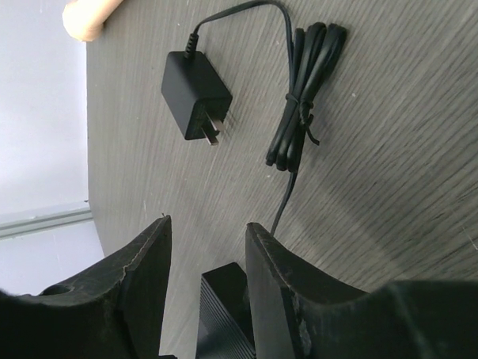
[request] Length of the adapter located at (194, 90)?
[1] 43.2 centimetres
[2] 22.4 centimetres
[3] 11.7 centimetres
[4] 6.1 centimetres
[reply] [4] 6.1 centimetres
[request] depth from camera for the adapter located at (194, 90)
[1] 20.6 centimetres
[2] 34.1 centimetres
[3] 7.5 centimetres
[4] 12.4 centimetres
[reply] [1] 20.6 centimetres
